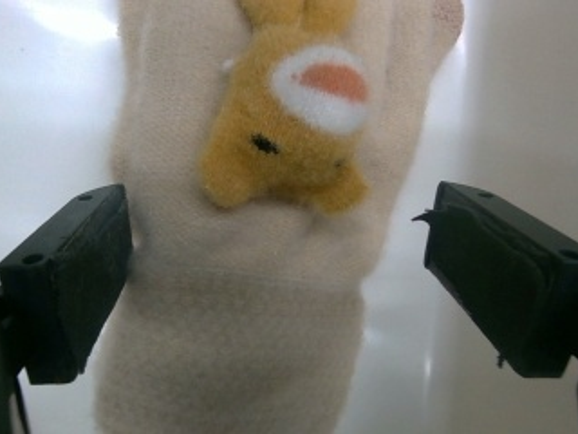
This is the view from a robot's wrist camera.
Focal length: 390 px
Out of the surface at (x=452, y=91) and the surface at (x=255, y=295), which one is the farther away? The surface at (x=452, y=91)
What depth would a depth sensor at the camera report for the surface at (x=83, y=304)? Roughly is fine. 7 centimeters
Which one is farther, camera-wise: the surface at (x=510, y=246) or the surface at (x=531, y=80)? The surface at (x=531, y=80)
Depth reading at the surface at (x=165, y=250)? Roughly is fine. 10 centimeters
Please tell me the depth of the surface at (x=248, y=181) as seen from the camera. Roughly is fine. 10 centimeters
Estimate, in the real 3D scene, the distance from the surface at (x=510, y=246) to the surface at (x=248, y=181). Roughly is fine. 6 centimeters
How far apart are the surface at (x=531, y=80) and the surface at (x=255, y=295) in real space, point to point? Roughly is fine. 15 centimeters
